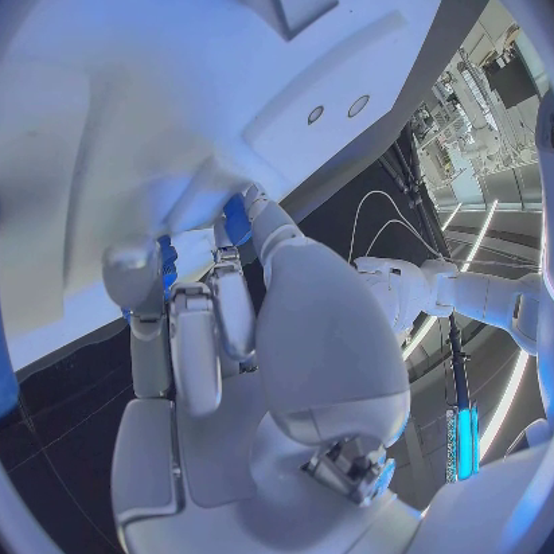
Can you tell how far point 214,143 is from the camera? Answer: 7.6 cm
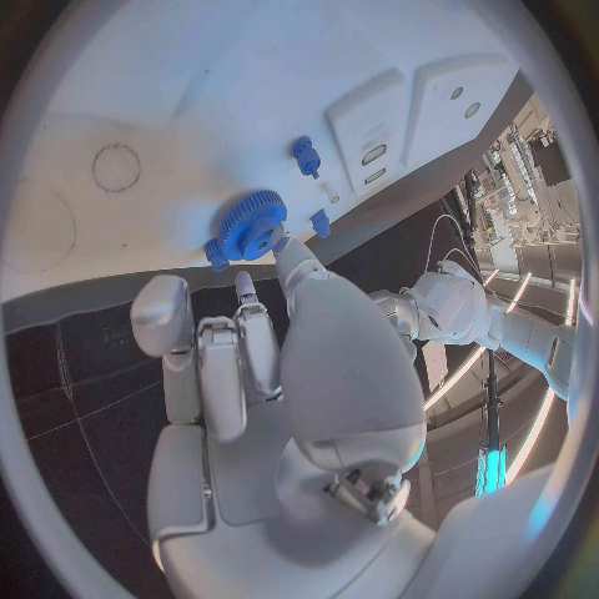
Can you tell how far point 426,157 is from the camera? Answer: 14.2 cm
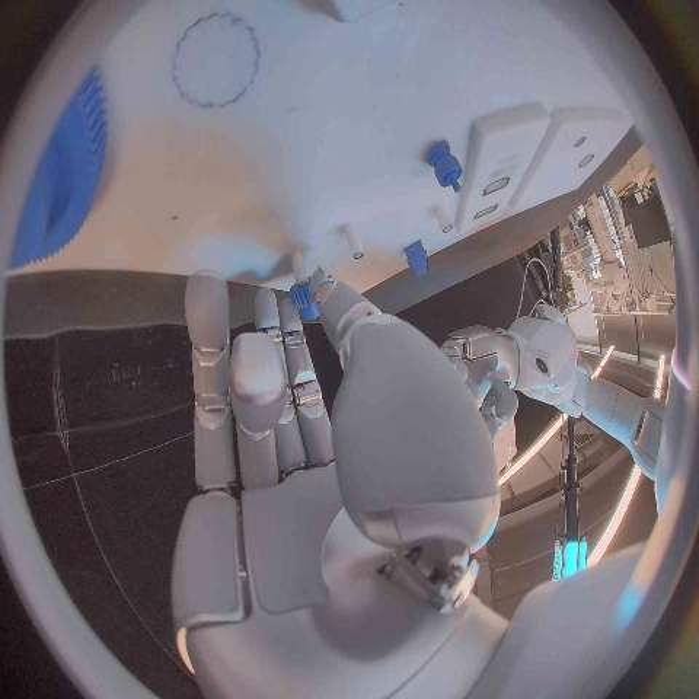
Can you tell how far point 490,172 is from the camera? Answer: 8.6 cm
